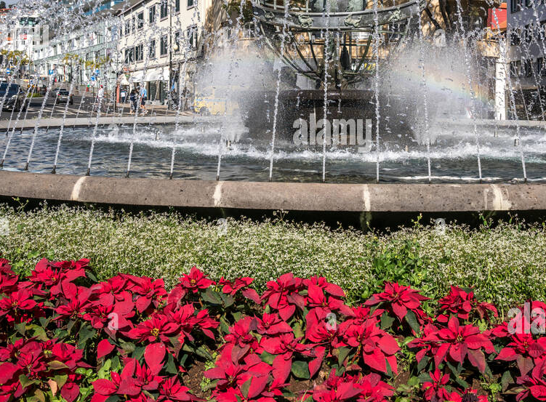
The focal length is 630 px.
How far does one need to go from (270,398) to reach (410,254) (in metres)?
1.83

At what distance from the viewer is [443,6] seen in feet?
78.8

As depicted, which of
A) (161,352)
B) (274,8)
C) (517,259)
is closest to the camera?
(161,352)

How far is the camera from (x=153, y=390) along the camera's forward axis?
279 cm

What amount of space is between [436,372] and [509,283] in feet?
4.13

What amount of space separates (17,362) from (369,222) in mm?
2694

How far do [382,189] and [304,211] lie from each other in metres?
0.61

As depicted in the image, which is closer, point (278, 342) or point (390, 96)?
point (278, 342)

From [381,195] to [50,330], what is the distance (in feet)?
7.90

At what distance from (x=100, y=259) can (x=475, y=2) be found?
32640 millimetres

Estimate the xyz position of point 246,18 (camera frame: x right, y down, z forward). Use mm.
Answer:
(-1205, -8529, 29348)

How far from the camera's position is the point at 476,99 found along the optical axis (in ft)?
116

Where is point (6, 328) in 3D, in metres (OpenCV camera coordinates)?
(-1.41, 0.67, 3.55)

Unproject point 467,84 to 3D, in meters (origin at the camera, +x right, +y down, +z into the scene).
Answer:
(10.04, -6.02, 31.70)

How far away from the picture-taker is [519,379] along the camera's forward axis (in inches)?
109

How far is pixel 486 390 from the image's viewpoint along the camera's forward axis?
3078 mm

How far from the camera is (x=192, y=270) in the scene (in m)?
3.88

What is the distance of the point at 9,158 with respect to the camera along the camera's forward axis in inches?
349

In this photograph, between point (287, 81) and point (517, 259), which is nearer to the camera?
point (517, 259)

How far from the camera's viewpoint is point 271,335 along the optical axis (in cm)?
318

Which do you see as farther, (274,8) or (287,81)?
(287,81)

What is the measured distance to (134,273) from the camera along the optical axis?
4.28 m

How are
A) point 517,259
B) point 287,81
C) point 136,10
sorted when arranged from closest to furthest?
1. point 517,259
2. point 287,81
3. point 136,10
